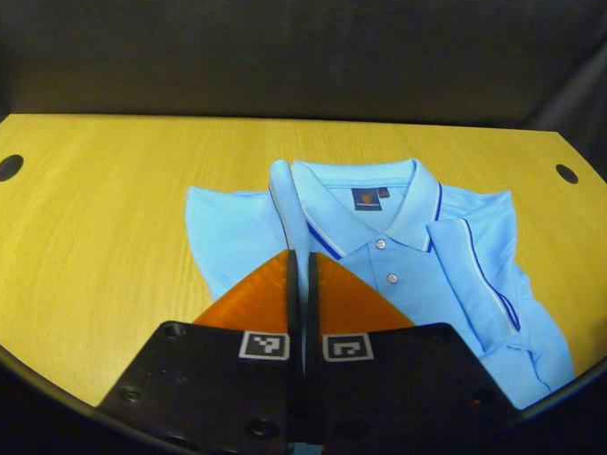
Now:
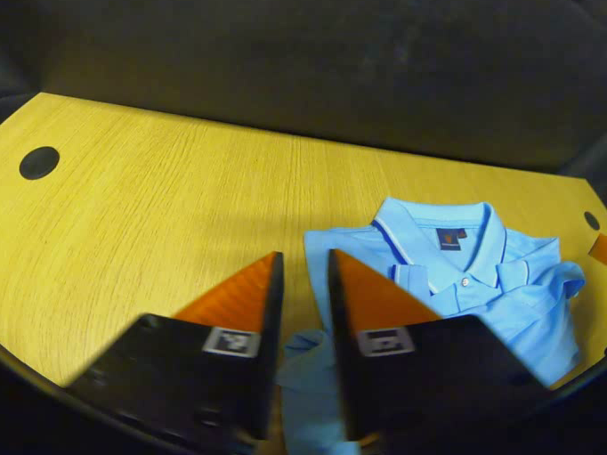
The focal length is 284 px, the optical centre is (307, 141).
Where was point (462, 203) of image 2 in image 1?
[386, 161]
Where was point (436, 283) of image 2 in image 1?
[343, 246]
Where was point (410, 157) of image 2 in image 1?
[333, 125]
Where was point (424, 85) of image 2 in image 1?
[321, 51]
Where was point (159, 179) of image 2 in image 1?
[96, 165]
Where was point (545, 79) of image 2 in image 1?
[464, 26]
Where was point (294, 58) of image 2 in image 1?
[191, 47]
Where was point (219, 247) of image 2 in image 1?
[133, 214]
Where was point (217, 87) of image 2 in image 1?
[139, 84]
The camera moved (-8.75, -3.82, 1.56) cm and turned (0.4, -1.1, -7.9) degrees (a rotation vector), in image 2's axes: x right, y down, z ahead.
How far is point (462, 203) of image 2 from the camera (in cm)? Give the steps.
Match in image 1: (386, 161)
Lens distortion: too large to triangulate
Depth by eye ≈ 28.5 cm
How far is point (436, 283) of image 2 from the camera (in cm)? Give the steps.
Match in image 1: (343, 246)
Lens distortion: too large to triangulate
Depth by eye ≈ 18.8 cm
